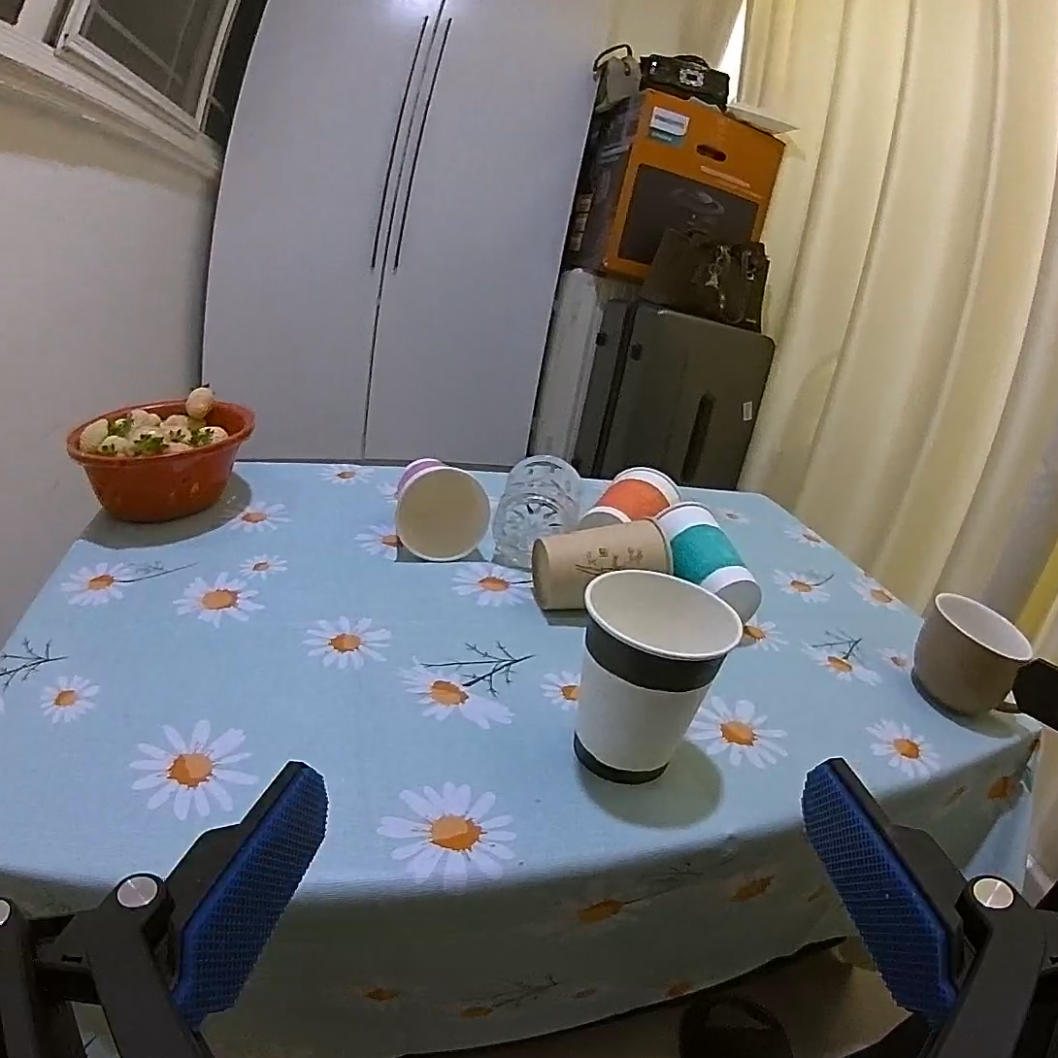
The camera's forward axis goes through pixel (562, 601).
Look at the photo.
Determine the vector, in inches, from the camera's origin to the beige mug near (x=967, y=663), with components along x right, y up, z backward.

(12.0, -1.9, -15.0)

